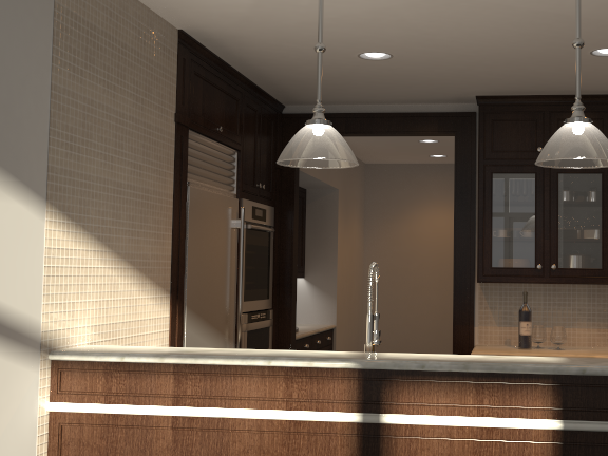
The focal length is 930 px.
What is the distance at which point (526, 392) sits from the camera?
10.2ft

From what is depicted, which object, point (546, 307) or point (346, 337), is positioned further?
point (346, 337)

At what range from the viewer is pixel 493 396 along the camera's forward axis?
314 cm

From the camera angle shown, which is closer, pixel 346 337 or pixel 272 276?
pixel 272 276

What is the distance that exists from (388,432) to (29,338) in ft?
4.23

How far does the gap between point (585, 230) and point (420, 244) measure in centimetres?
410

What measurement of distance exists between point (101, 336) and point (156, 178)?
0.88 m

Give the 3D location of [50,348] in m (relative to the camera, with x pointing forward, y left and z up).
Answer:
(3.48, 0.91, -0.44)

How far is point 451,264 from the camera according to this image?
9961 mm

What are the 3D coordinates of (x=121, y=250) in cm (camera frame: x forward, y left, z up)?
(408, 77, -10)

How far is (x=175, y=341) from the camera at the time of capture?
15.5 feet

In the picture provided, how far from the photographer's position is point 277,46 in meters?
5.00

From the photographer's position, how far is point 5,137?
3.18m

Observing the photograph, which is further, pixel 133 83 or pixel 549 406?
pixel 133 83

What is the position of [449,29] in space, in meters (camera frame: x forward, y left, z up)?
(4.50, -0.71, 0.97)

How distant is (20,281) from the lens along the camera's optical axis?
3.28 m

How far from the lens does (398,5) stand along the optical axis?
4142 millimetres

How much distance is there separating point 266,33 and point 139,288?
1.44 meters

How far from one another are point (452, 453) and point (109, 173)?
182cm

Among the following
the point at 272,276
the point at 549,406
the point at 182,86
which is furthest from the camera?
the point at 272,276

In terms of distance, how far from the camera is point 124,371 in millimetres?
3430

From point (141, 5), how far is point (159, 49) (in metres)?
0.27

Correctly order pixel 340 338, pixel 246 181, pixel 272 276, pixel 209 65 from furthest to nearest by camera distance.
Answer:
pixel 340 338 > pixel 272 276 > pixel 246 181 > pixel 209 65
